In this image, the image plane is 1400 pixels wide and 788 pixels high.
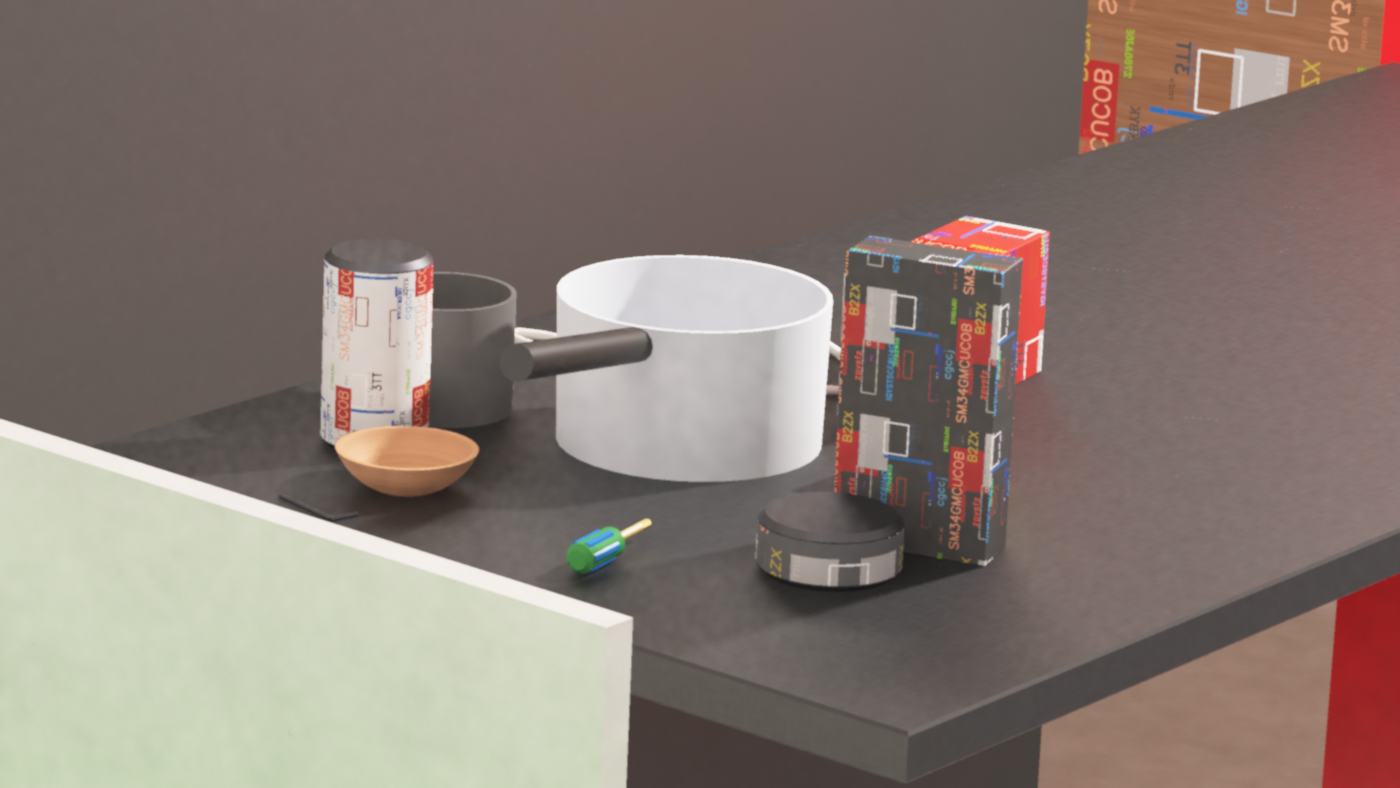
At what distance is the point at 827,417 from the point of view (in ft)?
11.370

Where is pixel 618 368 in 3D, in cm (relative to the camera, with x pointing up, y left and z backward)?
(1.5, 4.9, -332.0)

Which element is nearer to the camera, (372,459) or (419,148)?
(372,459)

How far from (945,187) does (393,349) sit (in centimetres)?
129.8

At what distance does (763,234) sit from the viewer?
4.373 meters

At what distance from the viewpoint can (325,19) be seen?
12.819 ft

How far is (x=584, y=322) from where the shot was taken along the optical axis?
131.15 inches

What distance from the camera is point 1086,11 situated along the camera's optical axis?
4.664m

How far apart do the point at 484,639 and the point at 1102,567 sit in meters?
0.581

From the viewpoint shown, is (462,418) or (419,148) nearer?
(462,418)

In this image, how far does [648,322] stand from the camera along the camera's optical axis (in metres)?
3.464

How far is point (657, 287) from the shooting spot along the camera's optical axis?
11.352 ft

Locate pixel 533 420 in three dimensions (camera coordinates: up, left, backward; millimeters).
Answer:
(-17, 104, -3434)

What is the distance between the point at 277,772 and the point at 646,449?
1.757ft

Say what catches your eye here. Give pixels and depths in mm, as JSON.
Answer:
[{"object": "pot", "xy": [686, 378], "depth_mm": 3308}, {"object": "can", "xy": [829, 541], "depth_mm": 3133}]

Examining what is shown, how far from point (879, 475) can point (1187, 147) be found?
1015 mm

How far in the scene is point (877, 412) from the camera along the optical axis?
125.94 inches
